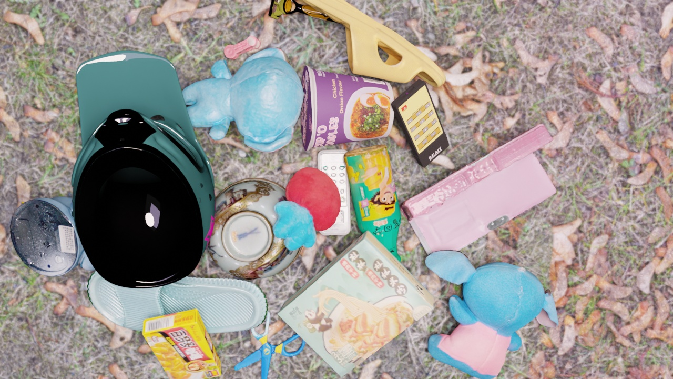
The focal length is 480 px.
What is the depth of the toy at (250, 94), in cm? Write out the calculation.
Edge pixels: (182, 95), (303, 95)
Real size ≈ 17.5 cm
Apparent size = 303 - 182 = 121 px
Distance from the camera = focal length * real size / apparent size = 480 * 17.5 / 121 = 69.4 cm
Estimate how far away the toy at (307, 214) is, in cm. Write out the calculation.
Edge pixels: (307, 167), (307, 247)
Real size ≈ 11.5 cm
Apparent size = 247 - 167 = 80 px
Distance from the camera = focal length * real size / apparent size = 480 * 11.5 / 80 = 69.0 cm
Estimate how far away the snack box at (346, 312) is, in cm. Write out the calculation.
Edge pixels: (310, 347), (404, 266)
Real size ≈ 18.7 cm
Apparent size = sqrt((404 - 310)^2 + (347 - 266)^2) = 124 px
Distance from the camera = focal length * real size / apparent size = 480 * 18.7 / 124 = 72.4 cm
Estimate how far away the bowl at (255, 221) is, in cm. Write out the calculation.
Edge pixels: (253, 178), (253, 279)
Real size ≈ 15.0 cm
Apparent size = 279 - 178 = 101 px
Distance from the camera = focal length * real size / apparent size = 480 * 15.0 / 101 = 71.3 cm
